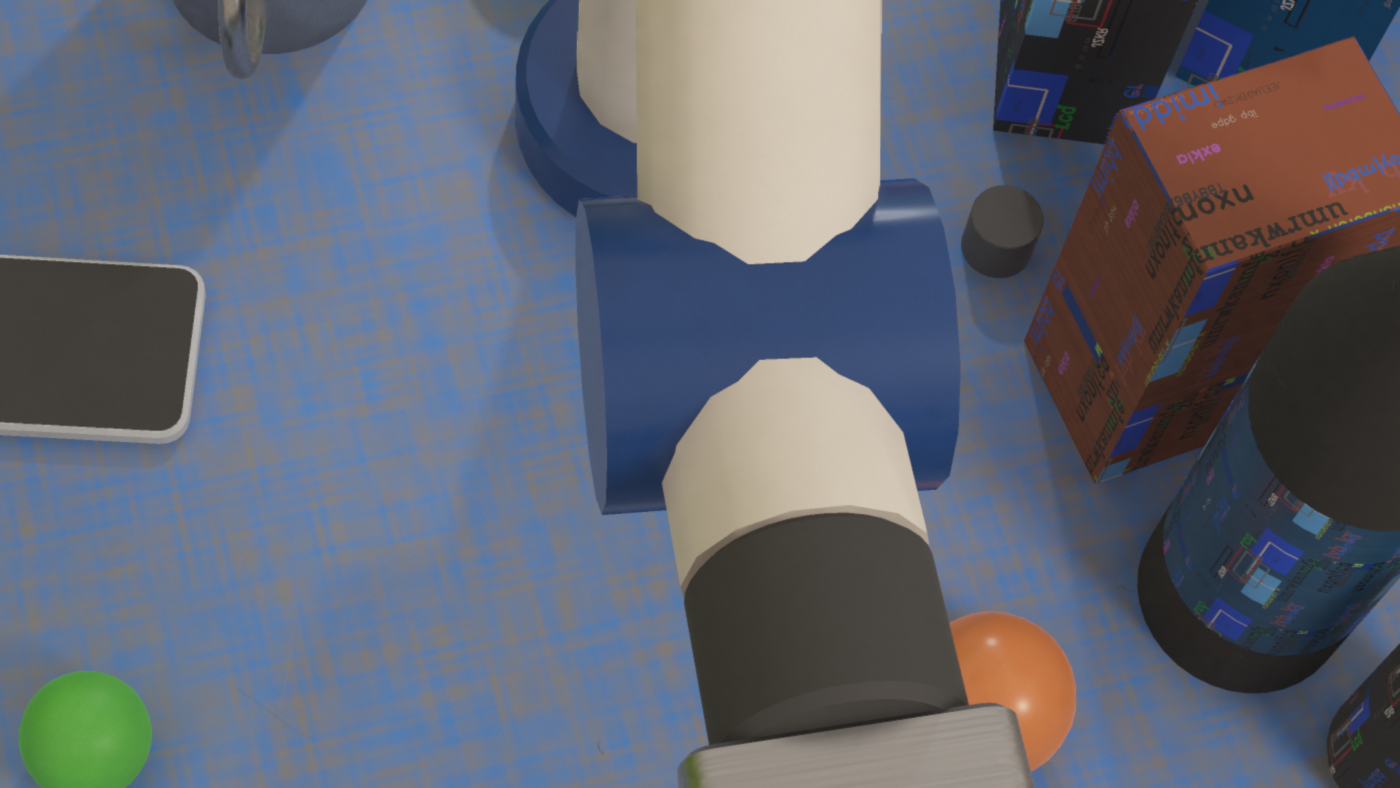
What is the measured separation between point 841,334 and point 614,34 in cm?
28.2

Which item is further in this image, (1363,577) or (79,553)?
(79,553)

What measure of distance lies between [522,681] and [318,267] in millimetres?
179

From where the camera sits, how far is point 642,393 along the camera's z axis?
0.630m

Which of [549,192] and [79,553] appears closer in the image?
[79,553]

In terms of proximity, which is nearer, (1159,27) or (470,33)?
(1159,27)

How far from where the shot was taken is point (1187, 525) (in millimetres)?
850

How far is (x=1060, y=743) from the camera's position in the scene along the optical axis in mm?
854

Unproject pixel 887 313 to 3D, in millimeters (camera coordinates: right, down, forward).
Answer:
(47, -20, 637)

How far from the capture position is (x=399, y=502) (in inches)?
35.82

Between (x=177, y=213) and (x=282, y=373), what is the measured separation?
78 mm

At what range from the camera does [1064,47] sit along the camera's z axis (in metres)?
0.939

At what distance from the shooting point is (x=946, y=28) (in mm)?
1015

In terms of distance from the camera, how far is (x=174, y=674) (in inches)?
34.50

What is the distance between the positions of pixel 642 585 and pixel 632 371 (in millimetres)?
283

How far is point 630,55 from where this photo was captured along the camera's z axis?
2.927ft

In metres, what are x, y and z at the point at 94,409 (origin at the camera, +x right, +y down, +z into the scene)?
(-0.215, 0.006, 0.908)
